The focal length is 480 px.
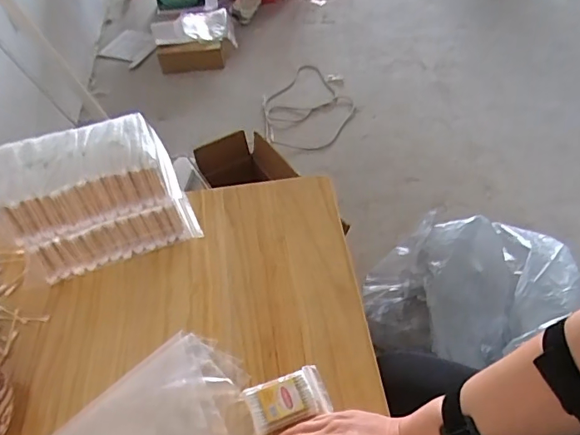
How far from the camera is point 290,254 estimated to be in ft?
2.289

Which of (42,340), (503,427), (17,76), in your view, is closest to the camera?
(503,427)

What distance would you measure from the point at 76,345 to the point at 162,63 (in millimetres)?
1366

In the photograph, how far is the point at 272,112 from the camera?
172.7 cm

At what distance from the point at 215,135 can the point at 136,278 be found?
48.28 inches

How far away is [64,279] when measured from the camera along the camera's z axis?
680 millimetres

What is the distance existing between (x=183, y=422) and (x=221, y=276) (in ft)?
0.681

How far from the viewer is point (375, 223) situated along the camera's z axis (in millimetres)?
1422

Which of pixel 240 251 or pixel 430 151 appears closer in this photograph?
pixel 240 251

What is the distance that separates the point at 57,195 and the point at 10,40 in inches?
29.35

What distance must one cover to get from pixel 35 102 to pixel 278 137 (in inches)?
28.23

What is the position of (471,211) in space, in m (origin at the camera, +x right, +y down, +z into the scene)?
(0.532, -0.011, 1.385)

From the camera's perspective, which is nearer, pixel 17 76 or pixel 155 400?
pixel 155 400

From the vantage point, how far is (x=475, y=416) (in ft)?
1.298

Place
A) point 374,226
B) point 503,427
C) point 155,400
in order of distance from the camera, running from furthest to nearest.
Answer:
1. point 374,226
2. point 155,400
3. point 503,427

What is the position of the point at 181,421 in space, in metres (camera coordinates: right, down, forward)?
(-0.122, 0.233, 0.525)

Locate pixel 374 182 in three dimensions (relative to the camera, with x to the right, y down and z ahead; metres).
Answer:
(0.270, -0.101, 1.533)

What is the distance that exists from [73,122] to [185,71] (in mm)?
604

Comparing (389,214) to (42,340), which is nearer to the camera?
(42,340)

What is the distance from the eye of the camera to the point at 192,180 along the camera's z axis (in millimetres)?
1025

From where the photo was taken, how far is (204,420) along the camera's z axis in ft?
1.728

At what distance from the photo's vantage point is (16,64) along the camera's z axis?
3.904 ft

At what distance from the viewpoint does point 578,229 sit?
1.323 metres
